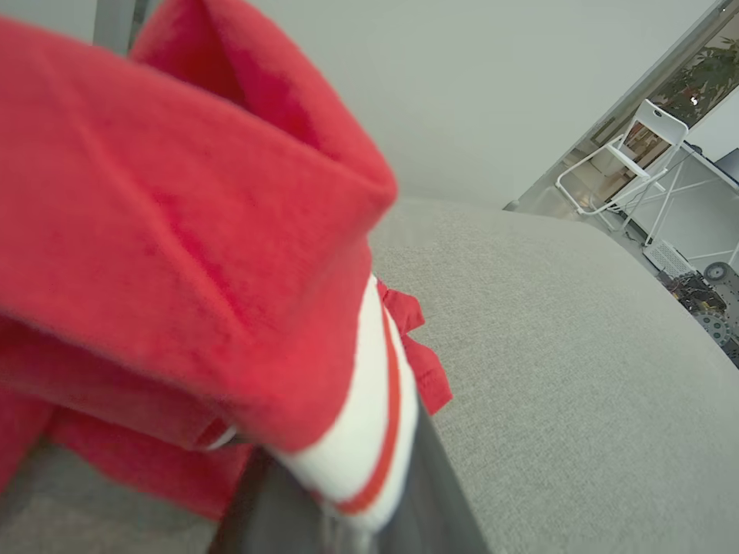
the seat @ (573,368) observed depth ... 0.3 metres.
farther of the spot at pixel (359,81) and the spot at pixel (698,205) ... The spot at pixel (698,205).
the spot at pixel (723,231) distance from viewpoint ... 2.8 metres.
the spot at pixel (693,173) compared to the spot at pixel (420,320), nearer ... The spot at pixel (420,320).
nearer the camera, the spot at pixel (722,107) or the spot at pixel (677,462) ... The spot at pixel (677,462).
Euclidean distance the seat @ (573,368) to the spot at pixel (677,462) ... 0.1 metres.
